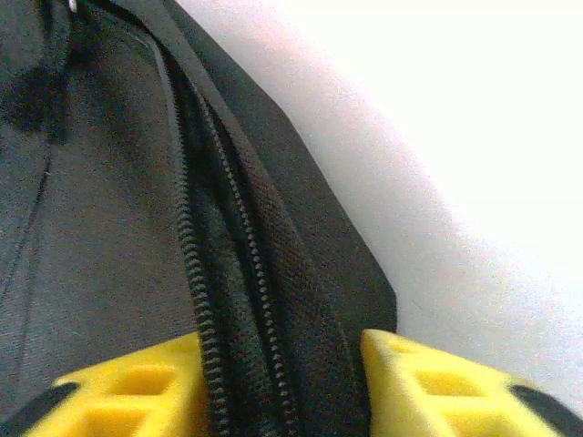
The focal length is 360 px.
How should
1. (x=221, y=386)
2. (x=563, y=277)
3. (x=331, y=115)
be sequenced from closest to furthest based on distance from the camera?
(x=221, y=386), (x=563, y=277), (x=331, y=115)

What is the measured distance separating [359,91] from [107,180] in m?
0.107

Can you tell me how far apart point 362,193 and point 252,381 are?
7.6 cm

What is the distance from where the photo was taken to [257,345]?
7.3 centimetres

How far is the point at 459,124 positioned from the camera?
0.106 m

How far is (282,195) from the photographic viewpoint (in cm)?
9.9

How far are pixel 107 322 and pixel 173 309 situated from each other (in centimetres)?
3.5

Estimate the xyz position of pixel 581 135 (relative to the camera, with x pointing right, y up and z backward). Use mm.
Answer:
(75, 21, -90)

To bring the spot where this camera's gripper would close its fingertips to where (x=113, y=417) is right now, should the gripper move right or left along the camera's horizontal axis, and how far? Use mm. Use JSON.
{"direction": "left", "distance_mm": 31}

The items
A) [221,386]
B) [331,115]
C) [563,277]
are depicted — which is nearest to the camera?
[221,386]

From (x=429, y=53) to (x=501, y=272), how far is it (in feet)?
0.228

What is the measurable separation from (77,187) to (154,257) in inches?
2.02

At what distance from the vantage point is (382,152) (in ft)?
0.395

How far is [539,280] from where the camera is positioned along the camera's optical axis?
9.7cm

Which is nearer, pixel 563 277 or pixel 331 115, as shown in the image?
pixel 563 277

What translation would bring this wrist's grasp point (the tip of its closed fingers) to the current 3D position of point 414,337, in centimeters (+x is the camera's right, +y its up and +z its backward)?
(4.0, -0.6, -2.5)

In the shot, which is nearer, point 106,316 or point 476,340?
point 476,340

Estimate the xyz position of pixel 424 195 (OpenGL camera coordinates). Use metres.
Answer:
(0.043, 0.007, -0.114)

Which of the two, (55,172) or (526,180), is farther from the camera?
(55,172)

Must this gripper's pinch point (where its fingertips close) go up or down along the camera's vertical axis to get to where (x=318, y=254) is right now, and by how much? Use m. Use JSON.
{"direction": "up", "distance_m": 0.024}

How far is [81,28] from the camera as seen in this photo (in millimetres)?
143

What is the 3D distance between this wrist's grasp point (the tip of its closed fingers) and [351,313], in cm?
1.8

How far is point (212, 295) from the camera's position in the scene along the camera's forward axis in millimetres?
74

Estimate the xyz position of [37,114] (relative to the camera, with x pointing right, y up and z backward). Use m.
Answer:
(-0.110, 0.045, -0.155)

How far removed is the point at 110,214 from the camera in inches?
5.81

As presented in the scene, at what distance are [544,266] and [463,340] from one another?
3.2 centimetres

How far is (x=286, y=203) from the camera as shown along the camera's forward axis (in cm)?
9.8
